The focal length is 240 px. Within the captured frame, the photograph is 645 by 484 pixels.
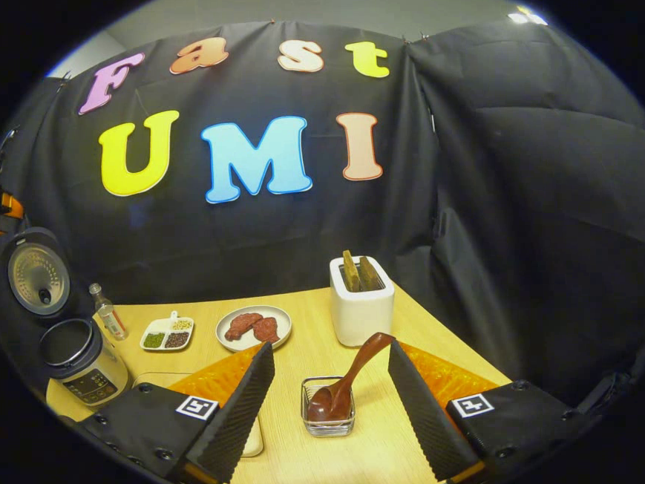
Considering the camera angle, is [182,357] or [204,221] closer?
[182,357]

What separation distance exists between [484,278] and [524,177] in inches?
7.33

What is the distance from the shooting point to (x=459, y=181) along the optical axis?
12.50 inches

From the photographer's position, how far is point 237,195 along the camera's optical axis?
0.282 m

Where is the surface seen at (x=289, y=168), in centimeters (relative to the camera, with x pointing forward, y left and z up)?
(29.2, 4.4, 10.7)

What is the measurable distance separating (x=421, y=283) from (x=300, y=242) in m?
0.220

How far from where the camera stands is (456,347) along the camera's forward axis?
0.166 metres

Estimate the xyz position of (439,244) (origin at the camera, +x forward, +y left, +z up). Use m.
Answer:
(0.353, -0.189, -0.004)

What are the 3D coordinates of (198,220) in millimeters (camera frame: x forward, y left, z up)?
(275, 159, 32)

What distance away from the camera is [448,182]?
1.093 feet

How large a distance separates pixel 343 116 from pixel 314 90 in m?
0.062

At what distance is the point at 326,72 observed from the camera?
27.0 centimetres

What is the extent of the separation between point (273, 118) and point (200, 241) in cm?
20.5

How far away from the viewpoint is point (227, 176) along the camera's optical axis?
271 millimetres

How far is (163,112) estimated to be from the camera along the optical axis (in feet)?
0.712

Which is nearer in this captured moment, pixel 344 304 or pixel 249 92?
pixel 344 304

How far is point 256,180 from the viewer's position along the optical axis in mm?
283

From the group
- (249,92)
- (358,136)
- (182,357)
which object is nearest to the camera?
(182,357)

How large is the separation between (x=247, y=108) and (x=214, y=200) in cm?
14.6

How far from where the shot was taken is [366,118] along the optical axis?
1.001ft

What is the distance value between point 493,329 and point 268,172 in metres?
0.419

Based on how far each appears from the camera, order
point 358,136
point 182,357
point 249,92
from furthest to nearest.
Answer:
1. point 358,136
2. point 249,92
3. point 182,357

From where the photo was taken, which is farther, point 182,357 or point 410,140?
point 410,140
